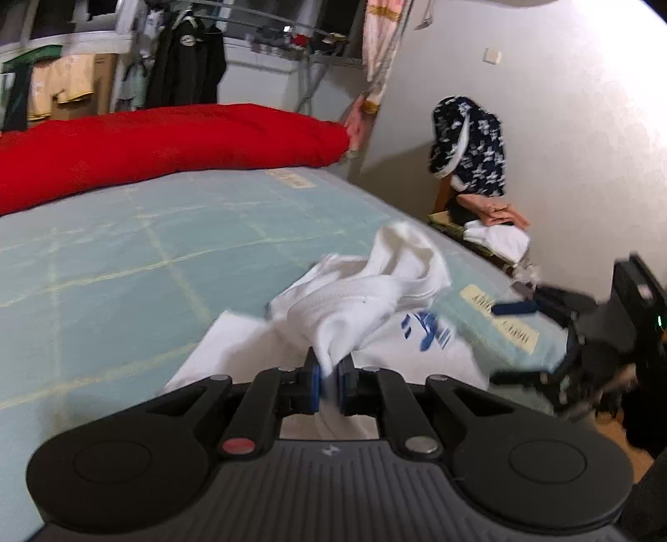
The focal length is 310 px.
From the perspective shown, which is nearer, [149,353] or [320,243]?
[149,353]

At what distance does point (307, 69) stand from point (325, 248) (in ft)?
7.830

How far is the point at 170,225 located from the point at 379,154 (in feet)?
5.545

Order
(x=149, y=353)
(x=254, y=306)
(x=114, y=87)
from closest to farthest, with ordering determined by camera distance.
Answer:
(x=149, y=353)
(x=254, y=306)
(x=114, y=87)

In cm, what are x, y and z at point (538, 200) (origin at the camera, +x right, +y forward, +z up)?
(100.7, 123.3, 39.8)

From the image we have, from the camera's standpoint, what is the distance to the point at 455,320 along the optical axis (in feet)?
1.341

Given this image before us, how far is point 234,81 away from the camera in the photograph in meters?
2.023

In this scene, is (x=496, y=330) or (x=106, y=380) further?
(x=496, y=330)

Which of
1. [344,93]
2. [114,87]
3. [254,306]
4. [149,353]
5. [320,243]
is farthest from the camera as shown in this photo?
[344,93]

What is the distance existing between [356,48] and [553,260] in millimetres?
1941

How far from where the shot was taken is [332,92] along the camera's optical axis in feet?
6.770

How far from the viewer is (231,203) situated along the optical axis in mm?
540

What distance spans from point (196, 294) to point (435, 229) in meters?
1.041

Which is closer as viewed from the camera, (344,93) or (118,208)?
(118,208)

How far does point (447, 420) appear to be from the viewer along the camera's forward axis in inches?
2.91

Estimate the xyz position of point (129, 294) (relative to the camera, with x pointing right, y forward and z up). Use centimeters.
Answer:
(-21.7, 28.7, -1.3)

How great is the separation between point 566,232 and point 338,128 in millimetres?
1162

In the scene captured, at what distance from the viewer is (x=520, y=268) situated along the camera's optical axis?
1.235 metres

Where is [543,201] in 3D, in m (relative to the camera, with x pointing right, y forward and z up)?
(1.026, 1.215, 0.394)

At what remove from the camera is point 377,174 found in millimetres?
1895

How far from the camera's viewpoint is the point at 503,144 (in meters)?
1.154

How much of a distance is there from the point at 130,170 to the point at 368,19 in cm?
177.8

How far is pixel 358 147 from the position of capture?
1994 mm
